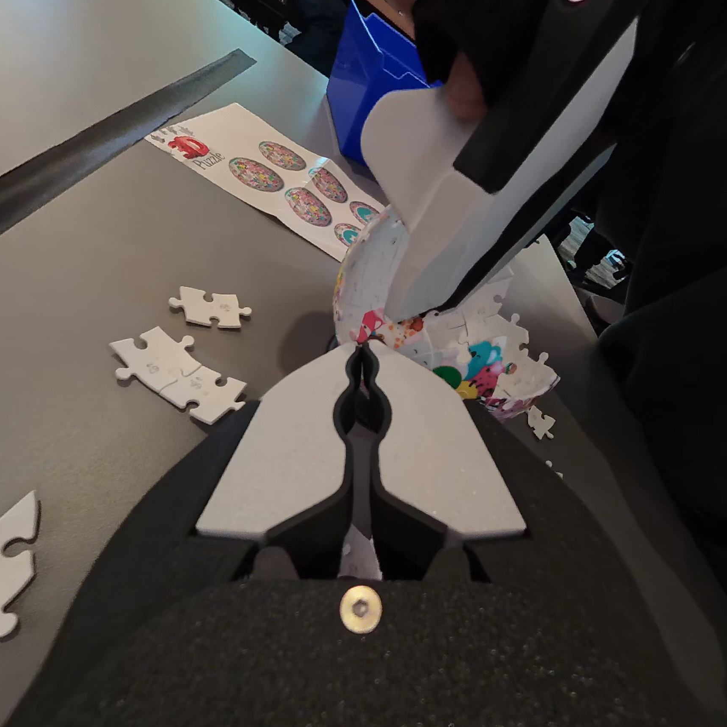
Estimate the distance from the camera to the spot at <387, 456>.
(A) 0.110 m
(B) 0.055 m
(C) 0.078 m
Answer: C
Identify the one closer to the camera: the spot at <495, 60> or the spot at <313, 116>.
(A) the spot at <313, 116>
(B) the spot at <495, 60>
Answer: B
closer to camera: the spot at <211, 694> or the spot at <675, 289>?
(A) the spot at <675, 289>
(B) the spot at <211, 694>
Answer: B
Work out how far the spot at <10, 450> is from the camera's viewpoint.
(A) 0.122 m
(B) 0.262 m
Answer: A
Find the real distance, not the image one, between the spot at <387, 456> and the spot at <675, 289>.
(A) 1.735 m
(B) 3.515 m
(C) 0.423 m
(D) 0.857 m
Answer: C
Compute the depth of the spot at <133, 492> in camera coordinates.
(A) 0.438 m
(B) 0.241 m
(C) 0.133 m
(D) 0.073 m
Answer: C
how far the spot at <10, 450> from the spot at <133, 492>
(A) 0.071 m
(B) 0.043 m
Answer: B
